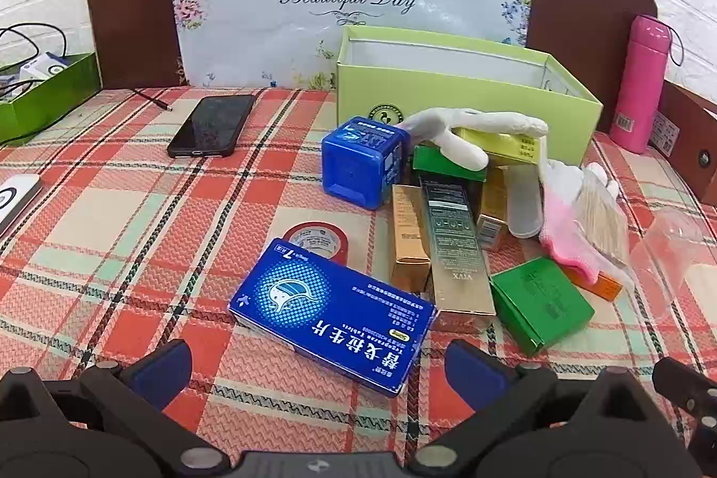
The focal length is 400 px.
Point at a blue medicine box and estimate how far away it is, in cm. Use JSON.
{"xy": [360, 326], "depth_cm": 21.5}
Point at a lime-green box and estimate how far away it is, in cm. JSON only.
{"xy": [392, 73], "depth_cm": 33.2}
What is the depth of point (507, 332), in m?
0.234
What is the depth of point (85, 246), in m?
0.293
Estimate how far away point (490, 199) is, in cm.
28.8
